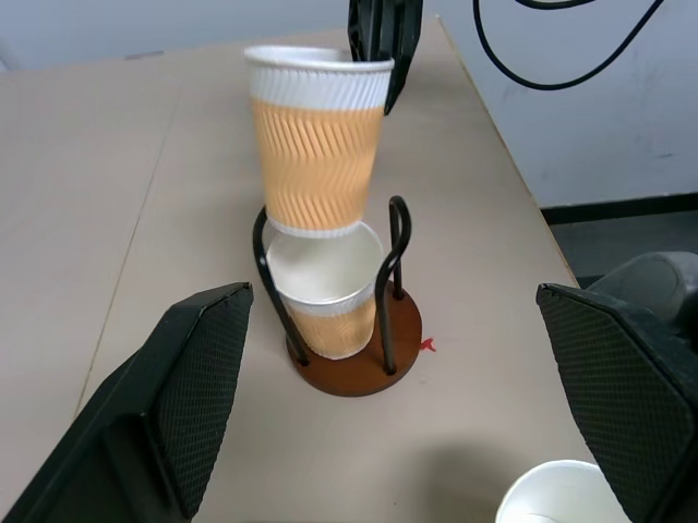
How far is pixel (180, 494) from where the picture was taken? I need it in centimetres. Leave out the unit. 7
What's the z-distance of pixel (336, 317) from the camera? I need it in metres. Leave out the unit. 0.25
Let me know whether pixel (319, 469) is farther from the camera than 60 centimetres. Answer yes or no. no
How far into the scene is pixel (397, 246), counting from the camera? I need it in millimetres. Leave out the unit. 222
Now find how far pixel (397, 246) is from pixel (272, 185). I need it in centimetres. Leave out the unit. 7
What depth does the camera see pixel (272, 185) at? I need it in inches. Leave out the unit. 8
